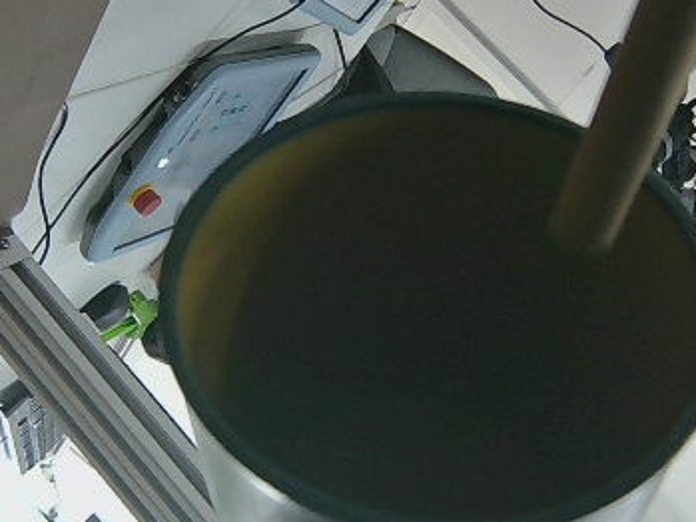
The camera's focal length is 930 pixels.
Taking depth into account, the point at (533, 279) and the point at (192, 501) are 18.2 inches apart.
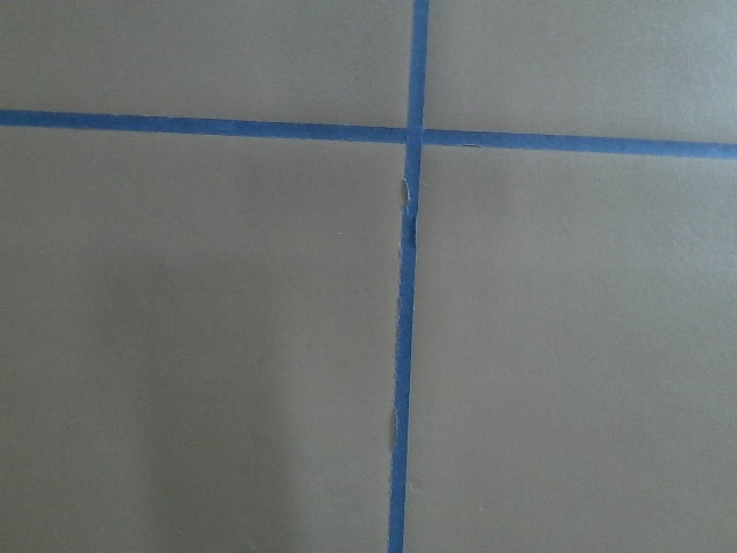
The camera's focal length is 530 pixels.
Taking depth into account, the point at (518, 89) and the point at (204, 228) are 8.8 inches apart.
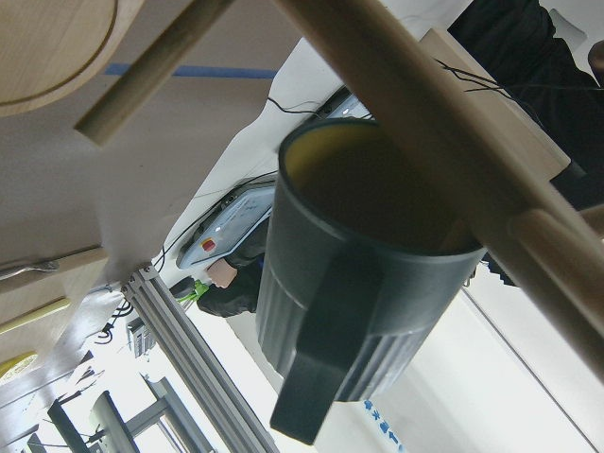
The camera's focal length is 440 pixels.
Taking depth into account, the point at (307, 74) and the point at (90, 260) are 17.8 inches apart.
